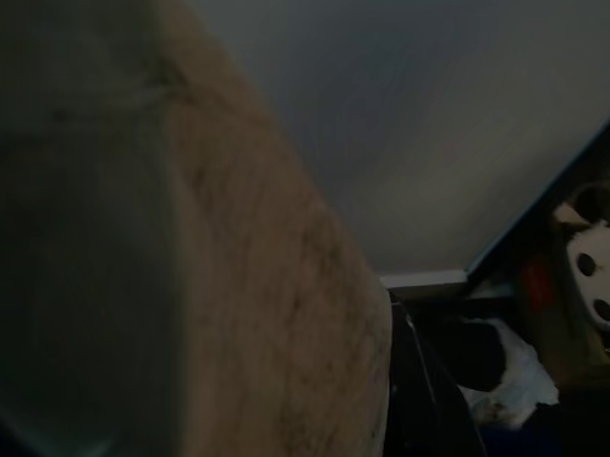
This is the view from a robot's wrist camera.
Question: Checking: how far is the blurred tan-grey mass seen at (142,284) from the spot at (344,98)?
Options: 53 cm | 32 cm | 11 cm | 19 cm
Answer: 32 cm

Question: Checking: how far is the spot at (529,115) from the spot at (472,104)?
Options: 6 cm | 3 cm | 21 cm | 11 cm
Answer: 6 cm

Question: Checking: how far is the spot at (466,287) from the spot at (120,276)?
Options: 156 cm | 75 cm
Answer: 75 cm

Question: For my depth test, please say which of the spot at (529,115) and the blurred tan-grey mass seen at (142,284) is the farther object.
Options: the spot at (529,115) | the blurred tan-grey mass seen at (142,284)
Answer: the spot at (529,115)

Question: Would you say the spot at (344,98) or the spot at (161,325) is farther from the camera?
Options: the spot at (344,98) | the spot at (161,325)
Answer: the spot at (344,98)

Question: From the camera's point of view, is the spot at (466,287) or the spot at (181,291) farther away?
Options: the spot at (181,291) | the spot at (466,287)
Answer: the spot at (466,287)

